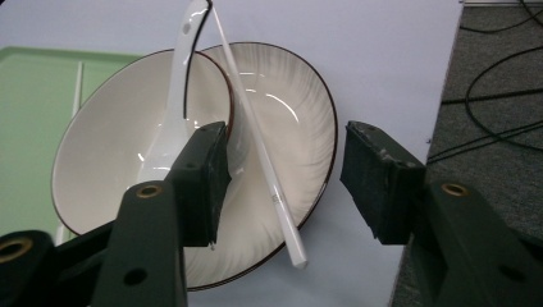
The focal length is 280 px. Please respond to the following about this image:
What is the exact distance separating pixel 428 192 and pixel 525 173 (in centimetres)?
92.9

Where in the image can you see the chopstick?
(256,134)

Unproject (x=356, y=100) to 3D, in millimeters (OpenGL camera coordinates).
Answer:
(62, 38, -201)

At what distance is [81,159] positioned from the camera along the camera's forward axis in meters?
0.169

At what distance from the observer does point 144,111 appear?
19.2cm

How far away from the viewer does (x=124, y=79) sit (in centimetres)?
18.1

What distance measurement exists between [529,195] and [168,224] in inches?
37.81

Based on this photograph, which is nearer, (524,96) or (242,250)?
(242,250)

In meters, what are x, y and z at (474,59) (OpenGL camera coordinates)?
(0.699, 0.323, -0.948)

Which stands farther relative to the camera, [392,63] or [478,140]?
[478,140]

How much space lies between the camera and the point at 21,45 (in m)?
0.443

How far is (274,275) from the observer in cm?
16.5

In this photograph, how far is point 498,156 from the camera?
2.572 ft

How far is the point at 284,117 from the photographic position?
206 mm

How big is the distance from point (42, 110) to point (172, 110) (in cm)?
25.7

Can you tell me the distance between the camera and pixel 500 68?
901mm

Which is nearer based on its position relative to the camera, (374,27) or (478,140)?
(374,27)

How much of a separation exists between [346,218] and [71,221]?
148mm
